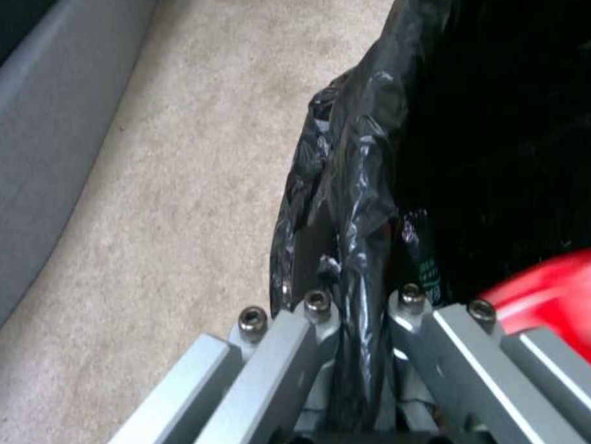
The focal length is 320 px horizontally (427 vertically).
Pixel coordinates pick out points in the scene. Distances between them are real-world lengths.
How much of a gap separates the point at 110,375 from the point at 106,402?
2.7 centimetres

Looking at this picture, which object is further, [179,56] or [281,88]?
[179,56]

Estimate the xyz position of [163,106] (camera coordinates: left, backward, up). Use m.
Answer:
(0.293, -0.707, 0.193)

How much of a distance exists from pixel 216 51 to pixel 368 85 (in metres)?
0.735

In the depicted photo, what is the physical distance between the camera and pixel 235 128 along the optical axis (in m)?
0.623

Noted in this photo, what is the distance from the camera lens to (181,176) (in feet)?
1.958

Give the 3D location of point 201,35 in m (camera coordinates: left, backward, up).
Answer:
(0.240, -0.809, 0.358)

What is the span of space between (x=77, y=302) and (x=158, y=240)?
14.7 cm

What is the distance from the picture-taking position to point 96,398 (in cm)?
43.5

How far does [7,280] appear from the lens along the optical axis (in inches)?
20.24

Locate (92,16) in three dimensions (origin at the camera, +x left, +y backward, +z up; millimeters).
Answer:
(418, -651, 317)

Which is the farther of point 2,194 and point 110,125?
point 110,125

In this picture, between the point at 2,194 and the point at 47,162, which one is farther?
the point at 47,162

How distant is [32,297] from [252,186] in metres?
0.404

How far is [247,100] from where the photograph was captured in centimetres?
65.2

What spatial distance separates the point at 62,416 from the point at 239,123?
452 mm

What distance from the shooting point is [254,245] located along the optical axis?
0.492m

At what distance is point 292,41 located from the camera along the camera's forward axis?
71.0cm

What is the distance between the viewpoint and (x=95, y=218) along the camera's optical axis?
59.3 centimetres

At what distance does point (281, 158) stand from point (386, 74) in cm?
45.3

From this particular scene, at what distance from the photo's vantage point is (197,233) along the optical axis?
52.7 centimetres

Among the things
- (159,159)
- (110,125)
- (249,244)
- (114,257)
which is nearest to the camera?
(249,244)

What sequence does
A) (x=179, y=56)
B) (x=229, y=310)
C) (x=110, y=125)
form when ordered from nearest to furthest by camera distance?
(x=229, y=310) → (x=110, y=125) → (x=179, y=56)
